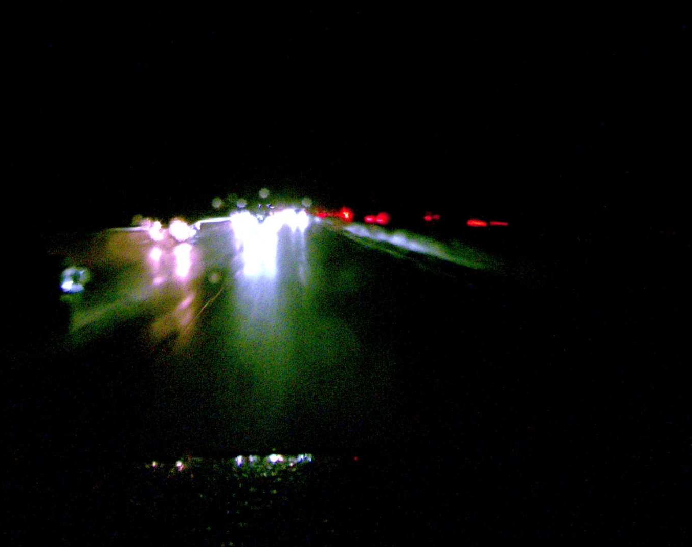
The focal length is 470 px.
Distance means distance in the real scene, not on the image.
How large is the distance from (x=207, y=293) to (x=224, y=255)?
875 centimetres

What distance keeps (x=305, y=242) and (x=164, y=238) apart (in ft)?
30.4

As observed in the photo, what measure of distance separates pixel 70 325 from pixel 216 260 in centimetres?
1047

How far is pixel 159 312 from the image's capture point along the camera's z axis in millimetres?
7800

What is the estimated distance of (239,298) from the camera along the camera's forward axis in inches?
354

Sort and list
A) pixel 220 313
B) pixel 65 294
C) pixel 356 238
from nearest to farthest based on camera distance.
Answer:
pixel 65 294 < pixel 220 313 < pixel 356 238

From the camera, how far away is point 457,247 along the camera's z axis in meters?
10.6

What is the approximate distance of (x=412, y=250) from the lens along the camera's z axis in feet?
46.5

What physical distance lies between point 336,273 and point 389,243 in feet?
19.7

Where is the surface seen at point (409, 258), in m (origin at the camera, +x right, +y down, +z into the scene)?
(1.83, -0.47, 14.06)

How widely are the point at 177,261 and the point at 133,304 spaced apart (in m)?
8.17

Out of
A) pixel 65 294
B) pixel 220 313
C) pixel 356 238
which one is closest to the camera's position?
pixel 65 294

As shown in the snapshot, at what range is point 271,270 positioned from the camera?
13.1 meters

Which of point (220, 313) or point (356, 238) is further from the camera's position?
point (356, 238)

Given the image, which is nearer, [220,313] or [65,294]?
[65,294]

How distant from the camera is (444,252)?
11271 mm

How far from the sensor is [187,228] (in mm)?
26924

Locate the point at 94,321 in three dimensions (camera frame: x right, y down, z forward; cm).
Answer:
(-395, 76, 703)

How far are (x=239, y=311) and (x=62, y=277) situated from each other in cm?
291

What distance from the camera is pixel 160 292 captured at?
9.62 metres

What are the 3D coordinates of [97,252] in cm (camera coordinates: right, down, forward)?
(-1169, -93, 2082)

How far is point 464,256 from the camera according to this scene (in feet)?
33.1
